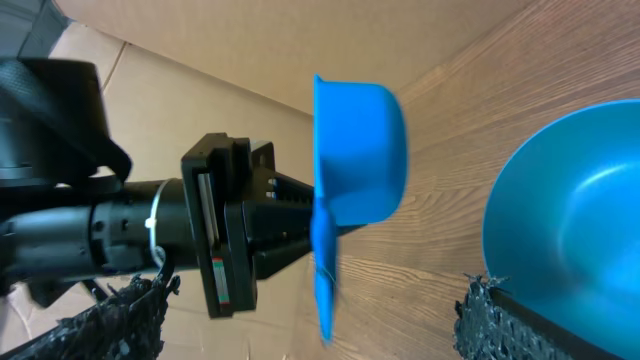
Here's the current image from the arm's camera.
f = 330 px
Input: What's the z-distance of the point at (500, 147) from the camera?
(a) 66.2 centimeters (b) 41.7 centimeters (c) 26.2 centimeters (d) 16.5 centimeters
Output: (b)
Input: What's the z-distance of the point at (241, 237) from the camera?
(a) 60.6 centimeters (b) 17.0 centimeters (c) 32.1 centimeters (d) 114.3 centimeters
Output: (b)
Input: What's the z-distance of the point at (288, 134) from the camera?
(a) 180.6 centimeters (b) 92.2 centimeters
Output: (b)
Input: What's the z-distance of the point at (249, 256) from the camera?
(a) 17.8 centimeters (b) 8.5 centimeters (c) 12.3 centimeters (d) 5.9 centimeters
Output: (a)
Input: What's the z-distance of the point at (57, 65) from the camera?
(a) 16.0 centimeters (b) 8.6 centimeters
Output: (a)
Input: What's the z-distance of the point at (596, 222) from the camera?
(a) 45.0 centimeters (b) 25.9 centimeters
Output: (b)
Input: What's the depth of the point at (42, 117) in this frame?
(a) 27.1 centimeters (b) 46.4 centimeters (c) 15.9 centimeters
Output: (c)
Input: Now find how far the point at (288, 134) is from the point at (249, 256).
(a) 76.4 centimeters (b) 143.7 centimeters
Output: (a)
